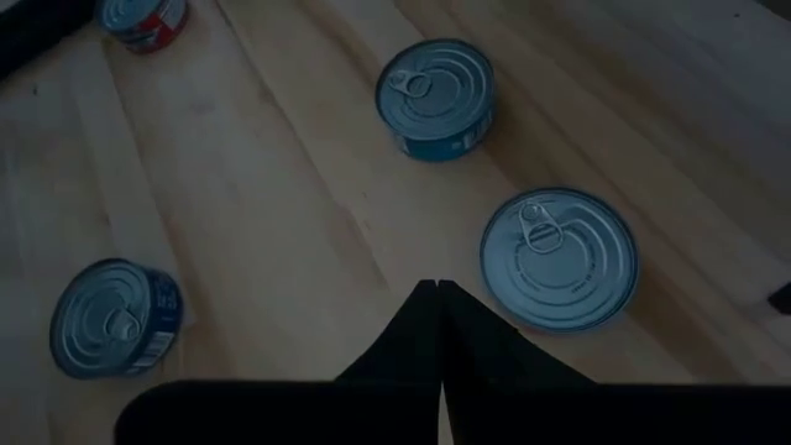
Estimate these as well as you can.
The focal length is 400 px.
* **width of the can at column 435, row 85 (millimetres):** 82
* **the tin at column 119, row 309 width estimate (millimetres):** 89
